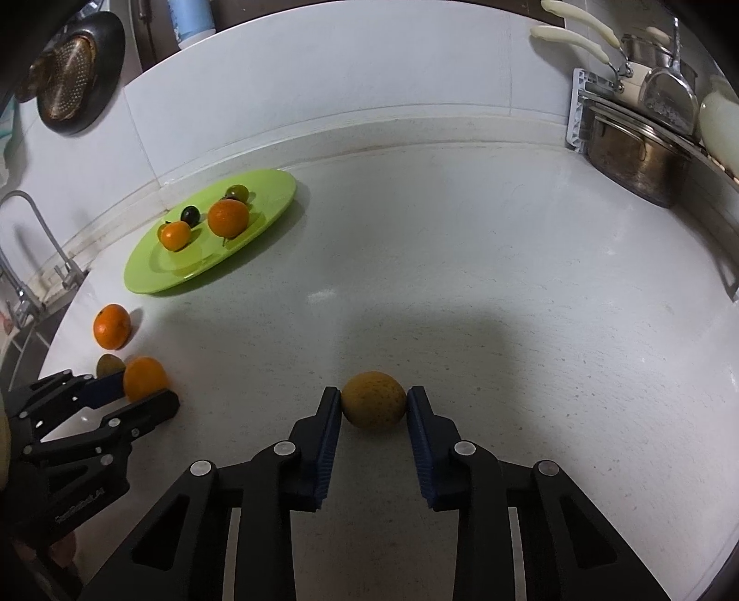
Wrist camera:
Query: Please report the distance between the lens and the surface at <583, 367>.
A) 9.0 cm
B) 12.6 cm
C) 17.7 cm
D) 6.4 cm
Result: B
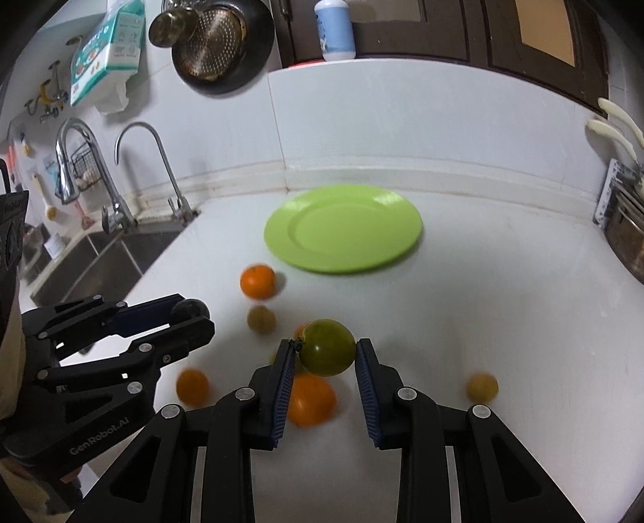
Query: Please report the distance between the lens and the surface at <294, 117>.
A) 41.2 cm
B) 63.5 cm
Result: A
